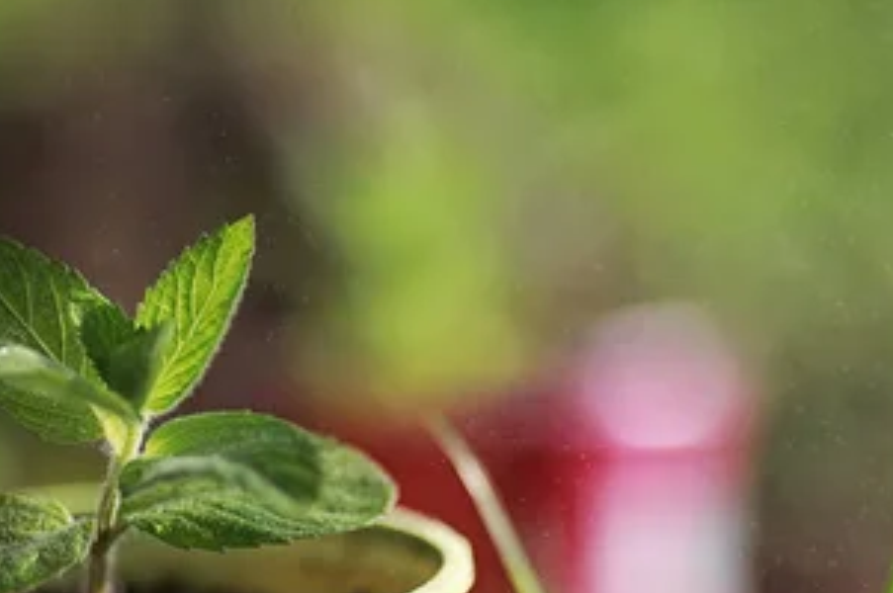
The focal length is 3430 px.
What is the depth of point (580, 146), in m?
0.597
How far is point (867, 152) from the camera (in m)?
0.509
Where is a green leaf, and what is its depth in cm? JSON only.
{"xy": [247, 484], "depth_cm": 35.3}
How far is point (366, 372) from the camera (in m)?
0.563
